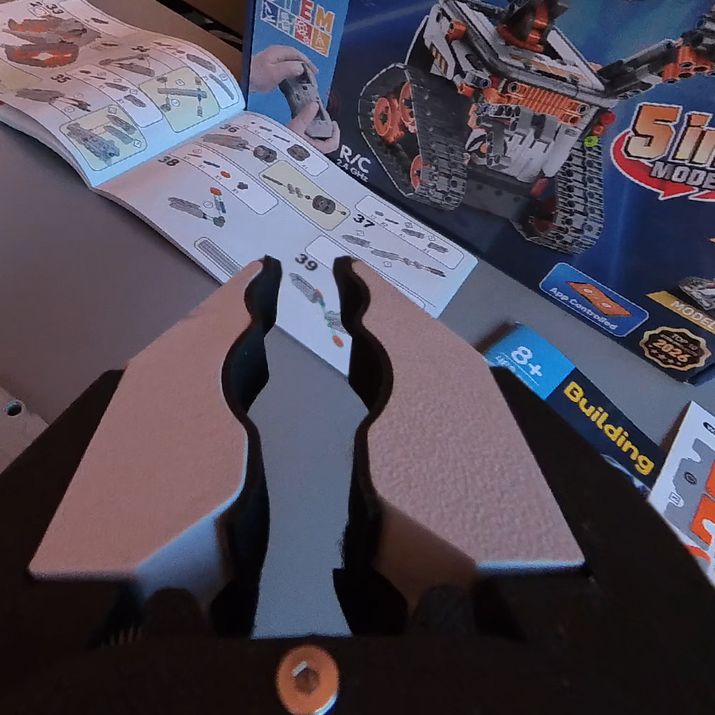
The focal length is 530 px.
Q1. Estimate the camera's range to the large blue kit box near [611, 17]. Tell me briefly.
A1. I'd estimate 20.5 centimeters.

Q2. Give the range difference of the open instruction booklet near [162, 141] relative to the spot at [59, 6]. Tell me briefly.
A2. Looks like -5.4 centimeters.

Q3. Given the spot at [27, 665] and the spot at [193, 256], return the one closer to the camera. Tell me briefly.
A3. Should be the spot at [27, 665].

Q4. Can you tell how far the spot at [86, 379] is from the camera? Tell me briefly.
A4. That's 21.3 centimeters.

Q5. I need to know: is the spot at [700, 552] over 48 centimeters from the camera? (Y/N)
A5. N.

